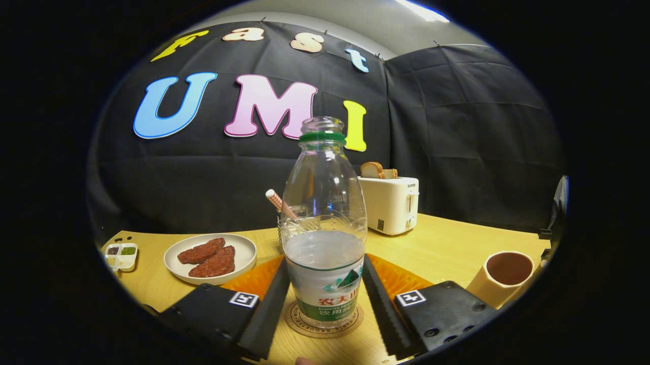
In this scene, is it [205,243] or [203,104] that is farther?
[203,104]

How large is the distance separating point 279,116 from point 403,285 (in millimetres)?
592

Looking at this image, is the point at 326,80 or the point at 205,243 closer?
the point at 205,243

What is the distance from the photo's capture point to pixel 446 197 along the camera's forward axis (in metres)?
0.786

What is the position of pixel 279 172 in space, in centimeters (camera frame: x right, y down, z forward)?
(-16.8, -6.4, 52.6)

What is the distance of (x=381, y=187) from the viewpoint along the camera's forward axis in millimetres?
398

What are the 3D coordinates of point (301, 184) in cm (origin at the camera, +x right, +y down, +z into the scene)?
(-1.8, -0.3, 10.0)

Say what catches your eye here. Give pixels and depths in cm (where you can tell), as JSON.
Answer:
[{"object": "smooth wooden table", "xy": [447, 244], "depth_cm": 30.1}, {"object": "round coaster", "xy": [326, 332]}, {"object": "cylindrical beige cup", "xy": [504, 279]}, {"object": "clear plastic bottle", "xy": [324, 223]}, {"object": "round white plate", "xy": [210, 257]}, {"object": "boxy white toaster", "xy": [390, 204], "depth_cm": 37.9}]

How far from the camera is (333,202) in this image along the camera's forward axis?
0.322ft

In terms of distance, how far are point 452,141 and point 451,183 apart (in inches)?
11.48

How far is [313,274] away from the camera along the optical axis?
0.095 meters

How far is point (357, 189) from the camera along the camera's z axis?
108 millimetres

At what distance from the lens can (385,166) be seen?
2.997 ft

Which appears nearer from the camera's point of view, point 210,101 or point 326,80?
point 210,101

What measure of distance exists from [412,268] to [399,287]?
187 mm

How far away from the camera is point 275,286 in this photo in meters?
0.088

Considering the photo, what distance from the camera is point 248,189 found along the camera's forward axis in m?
0.465

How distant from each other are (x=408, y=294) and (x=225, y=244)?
0.353 metres
